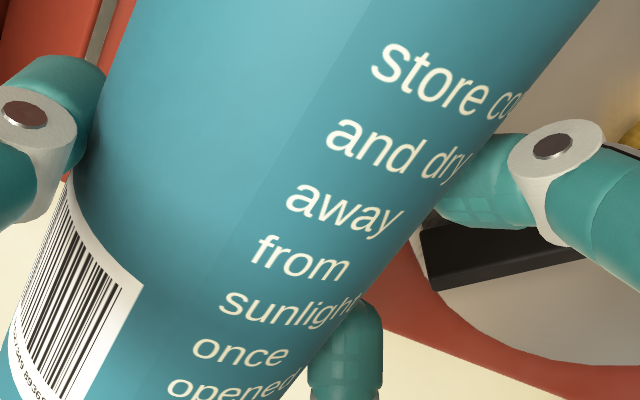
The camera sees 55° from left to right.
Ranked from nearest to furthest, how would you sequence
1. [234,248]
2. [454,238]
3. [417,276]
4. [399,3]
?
[399,3], [234,248], [454,238], [417,276]

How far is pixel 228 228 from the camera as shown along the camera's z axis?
3.70 inches

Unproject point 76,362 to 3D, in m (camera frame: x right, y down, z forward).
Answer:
(-0.046, 0.031, 0.116)

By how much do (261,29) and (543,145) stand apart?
54mm

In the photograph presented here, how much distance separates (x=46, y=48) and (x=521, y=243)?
18.9cm

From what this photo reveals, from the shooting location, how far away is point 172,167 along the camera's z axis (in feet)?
0.30

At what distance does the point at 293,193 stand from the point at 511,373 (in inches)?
9.77

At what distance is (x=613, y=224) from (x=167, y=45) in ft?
0.23

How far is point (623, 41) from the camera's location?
0.669ft

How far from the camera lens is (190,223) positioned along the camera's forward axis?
3.75 inches

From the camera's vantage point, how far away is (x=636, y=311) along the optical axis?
27.2 cm

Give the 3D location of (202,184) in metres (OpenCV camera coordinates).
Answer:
(-0.018, -0.002, 0.092)

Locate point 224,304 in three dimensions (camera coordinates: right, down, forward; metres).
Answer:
(-0.016, 0.018, 0.102)

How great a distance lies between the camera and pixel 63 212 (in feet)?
0.38

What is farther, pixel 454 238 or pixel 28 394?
pixel 454 238

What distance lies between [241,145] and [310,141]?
0.033ft

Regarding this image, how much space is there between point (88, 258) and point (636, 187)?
89 millimetres

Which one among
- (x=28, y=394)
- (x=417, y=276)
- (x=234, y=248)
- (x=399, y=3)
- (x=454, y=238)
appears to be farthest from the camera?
(x=417, y=276)

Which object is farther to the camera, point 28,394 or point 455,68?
point 28,394

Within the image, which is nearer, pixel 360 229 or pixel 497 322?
pixel 360 229

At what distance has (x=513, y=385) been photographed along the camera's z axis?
41.0cm

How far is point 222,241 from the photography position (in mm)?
95

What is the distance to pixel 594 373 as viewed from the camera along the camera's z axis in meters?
0.30
